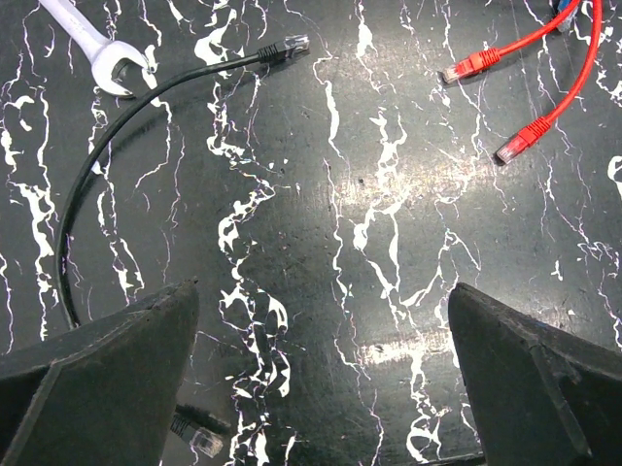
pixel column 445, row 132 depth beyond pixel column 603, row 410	273mm
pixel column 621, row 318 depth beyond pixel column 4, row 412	259mm
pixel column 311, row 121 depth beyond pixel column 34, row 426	274mm
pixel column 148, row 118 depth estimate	349mm
